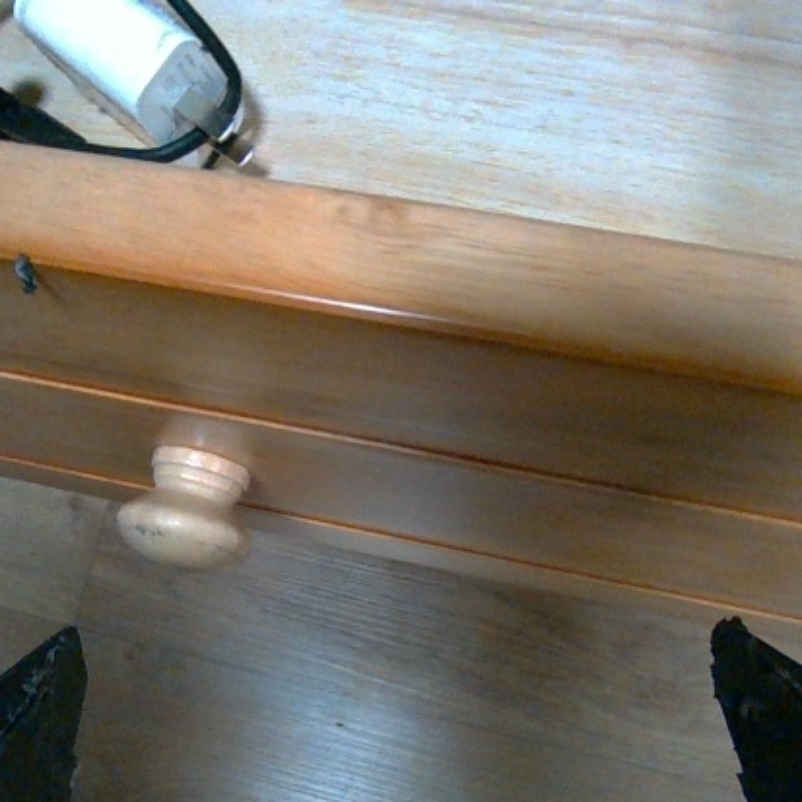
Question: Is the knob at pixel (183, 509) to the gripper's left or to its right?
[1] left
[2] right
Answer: [1] left

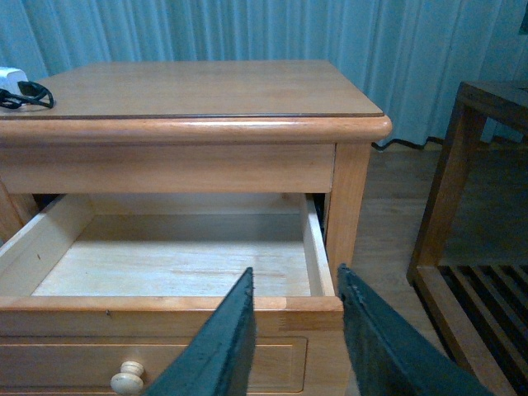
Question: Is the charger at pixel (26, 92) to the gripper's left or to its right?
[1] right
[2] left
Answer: [2] left

